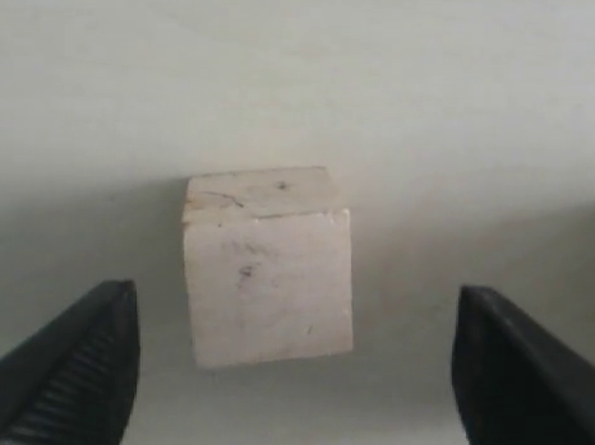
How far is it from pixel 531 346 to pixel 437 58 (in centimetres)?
10.7

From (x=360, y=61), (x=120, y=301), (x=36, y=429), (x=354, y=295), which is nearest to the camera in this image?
(x=36, y=429)

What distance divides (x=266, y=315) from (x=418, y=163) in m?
0.07

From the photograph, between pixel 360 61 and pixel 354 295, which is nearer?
pixel 360 61

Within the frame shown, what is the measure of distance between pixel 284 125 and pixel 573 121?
3.48 inches

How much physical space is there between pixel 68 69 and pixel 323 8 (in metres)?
0.07

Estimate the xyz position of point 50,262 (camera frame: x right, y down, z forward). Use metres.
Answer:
(-0.073, 0.012, 0.190)

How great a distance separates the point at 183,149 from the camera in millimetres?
182

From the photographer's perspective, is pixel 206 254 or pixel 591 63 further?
pixel 591 63

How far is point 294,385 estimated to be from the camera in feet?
0.70

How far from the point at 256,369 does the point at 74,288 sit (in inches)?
2.46

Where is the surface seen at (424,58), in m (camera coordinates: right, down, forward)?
(0.037, -0.048, 0.179)

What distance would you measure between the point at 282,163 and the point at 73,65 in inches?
2.55

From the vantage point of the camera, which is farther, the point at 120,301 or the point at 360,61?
the point at 360,61

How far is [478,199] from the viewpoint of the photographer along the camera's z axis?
0.20 m

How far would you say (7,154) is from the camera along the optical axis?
0.18m

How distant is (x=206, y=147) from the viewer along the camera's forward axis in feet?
0.60

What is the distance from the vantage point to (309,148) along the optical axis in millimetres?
186

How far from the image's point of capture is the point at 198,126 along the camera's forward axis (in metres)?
0.18

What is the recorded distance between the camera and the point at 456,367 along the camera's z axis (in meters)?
0.12

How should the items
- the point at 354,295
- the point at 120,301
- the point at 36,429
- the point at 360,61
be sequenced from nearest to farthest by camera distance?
the point at 36,429
the point at 120,301
the point at 360,61
the point at 354,295

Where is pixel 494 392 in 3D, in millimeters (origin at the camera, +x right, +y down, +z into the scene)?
(31, 27, 104)

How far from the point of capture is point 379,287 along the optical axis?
0.20 meters
